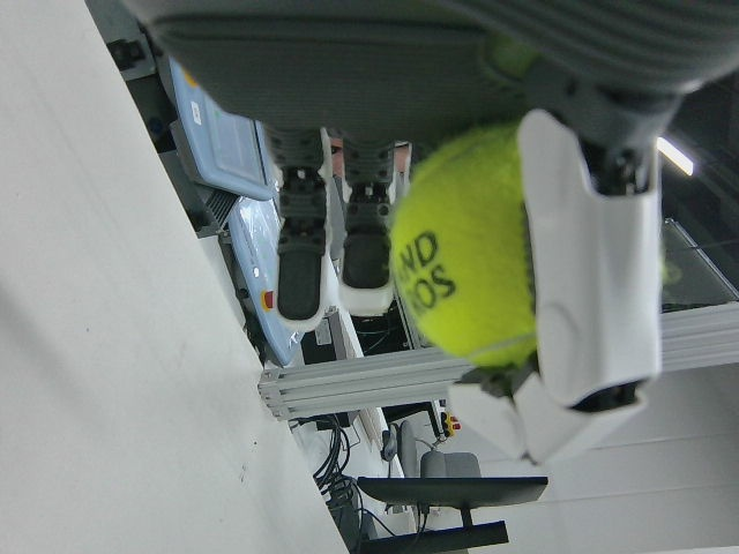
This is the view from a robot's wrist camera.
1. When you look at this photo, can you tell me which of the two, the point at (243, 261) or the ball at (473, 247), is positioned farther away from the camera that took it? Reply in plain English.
My answer is the point at (243, 261).
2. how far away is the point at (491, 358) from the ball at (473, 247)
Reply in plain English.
It's about 2.3 cm.
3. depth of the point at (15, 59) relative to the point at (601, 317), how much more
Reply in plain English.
Estimated 25.0 cm.
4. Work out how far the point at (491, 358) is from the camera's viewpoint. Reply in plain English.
10.4 cm from the camera.
